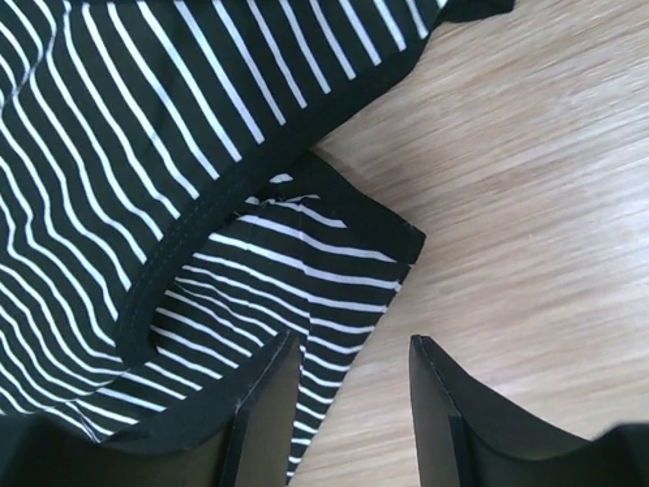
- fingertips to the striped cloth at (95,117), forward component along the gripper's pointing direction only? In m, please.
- 0.059 m
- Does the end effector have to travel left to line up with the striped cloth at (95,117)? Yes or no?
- yes
